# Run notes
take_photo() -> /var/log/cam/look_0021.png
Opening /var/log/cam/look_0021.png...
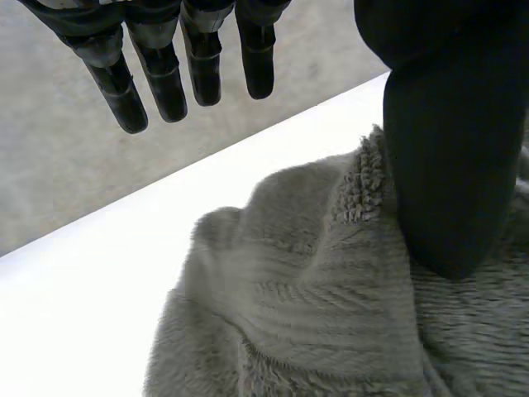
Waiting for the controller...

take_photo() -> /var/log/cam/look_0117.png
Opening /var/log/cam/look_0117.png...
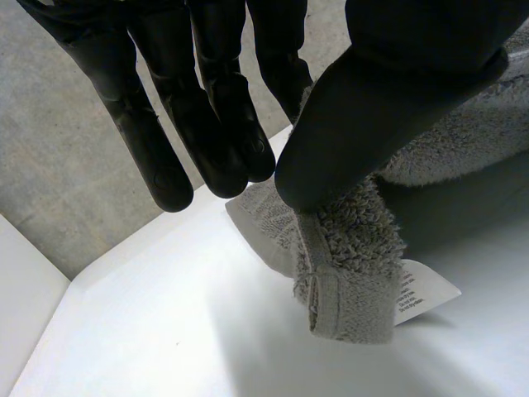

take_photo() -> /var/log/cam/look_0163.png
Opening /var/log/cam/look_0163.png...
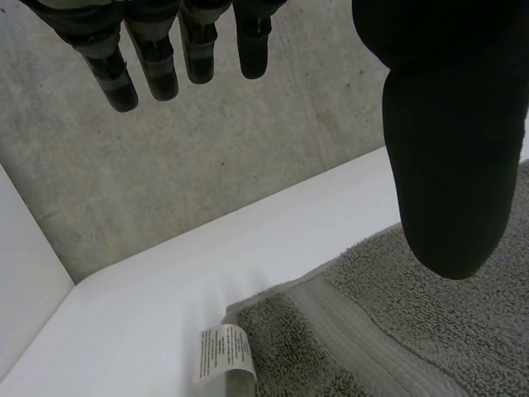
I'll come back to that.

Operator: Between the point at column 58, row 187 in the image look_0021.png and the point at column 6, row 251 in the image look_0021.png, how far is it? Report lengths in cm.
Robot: 16.3 centimetres
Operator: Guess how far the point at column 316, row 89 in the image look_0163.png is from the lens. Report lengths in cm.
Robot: 66.8 centimetres
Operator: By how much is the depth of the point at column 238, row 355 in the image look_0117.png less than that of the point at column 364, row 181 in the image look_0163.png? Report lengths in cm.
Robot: 34.5 centimetres
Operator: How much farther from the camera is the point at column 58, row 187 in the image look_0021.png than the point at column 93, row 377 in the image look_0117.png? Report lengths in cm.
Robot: 33.4 centimetres
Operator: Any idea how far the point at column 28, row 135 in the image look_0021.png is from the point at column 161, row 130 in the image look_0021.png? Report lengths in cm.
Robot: 22.7 centimetres
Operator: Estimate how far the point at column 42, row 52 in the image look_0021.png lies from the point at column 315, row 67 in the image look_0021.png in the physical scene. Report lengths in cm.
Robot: 50.7 centimetres
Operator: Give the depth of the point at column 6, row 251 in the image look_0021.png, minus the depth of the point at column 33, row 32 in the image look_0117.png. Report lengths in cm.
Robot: 8.4 centimetres
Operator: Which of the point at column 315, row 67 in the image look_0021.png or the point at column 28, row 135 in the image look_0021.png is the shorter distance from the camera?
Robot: the point at column 28, row 135 in the image look_0021.png
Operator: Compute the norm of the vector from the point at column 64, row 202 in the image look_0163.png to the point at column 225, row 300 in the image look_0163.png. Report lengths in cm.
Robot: 43.6 centimetres
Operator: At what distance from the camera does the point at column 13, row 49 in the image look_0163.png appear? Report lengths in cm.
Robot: 54.0 centimetres
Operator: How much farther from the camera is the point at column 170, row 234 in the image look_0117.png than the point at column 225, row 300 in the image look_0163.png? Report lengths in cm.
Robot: 16.6 centimetres
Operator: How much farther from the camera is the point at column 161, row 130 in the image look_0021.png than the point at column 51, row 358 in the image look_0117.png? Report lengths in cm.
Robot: 27.1 centimetres
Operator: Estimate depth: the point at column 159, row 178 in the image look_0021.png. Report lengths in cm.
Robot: 66.3 centimetres
